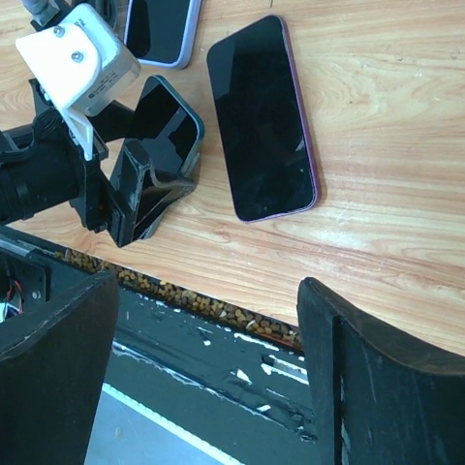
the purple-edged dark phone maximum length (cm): 14.5
